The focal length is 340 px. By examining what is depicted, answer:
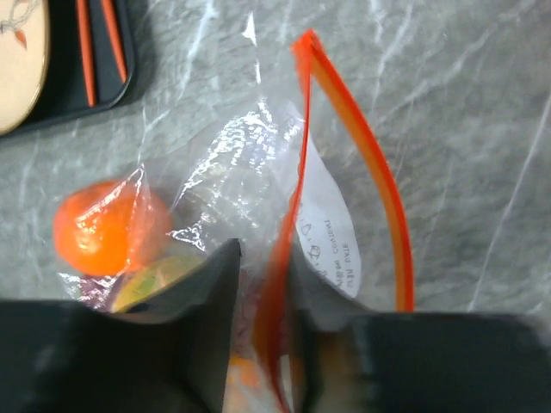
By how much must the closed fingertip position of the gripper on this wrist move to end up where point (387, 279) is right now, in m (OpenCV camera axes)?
(0.090, 0.034, 0.099)

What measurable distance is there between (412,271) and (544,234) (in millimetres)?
85

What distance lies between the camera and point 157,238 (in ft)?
0.839

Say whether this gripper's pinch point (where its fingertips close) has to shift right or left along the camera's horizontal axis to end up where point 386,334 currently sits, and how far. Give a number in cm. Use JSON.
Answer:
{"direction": "right", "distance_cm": 1.7}

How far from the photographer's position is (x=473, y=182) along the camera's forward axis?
226 mm

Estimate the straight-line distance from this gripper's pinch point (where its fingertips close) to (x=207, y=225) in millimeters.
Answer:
142

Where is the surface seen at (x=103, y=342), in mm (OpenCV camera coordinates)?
(-21, 16, 41)

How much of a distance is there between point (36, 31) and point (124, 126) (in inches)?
4.57

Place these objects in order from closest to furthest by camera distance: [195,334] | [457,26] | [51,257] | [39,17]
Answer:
[195,334], [457,26], [39,17], [51,257]

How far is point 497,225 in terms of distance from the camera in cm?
22.4

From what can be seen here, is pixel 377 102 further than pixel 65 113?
No

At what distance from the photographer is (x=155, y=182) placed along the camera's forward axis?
28.7 centimetres

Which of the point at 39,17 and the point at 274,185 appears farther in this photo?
the point at 39,17

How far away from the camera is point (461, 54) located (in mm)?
221

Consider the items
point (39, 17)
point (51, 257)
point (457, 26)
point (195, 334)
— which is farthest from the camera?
point (51, 257)

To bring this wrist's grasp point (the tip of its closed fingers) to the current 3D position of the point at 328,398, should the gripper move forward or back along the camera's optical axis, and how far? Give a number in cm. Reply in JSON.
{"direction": "back", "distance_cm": 9.7}

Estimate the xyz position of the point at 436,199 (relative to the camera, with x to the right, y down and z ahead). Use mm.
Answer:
(113, -7, 234)

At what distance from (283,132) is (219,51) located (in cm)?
8.6

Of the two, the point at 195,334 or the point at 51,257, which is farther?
the point at 51,257

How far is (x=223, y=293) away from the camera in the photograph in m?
0.104

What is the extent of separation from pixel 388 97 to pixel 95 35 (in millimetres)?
262

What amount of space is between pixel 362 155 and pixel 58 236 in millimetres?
234

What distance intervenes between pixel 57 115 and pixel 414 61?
0.311 m

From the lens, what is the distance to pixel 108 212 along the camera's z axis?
0.239 meters

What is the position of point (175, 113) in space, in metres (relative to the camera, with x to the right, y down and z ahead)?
(-0.085, -0.082, 0.287)

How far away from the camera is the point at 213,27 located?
269 millimetres

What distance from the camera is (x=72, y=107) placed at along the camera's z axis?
312mm
